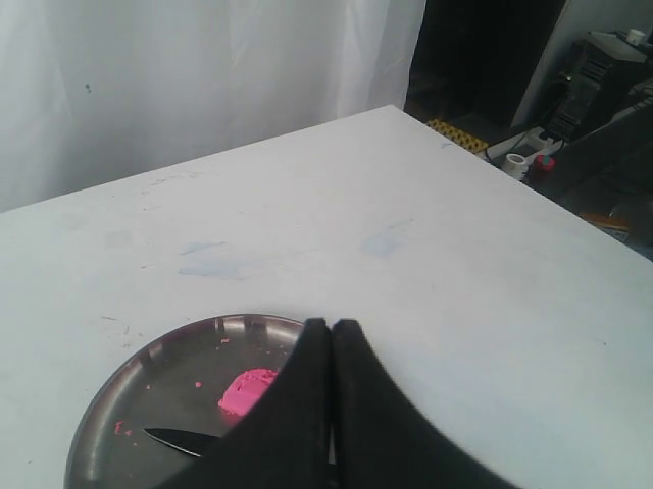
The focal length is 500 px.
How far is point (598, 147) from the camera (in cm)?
258.5
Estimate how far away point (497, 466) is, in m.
0.431
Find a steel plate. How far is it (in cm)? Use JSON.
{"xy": [170, 386], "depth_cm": 44.8}
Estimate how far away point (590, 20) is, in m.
2.418
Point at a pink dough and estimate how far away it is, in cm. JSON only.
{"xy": [250, 384], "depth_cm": 44.0}
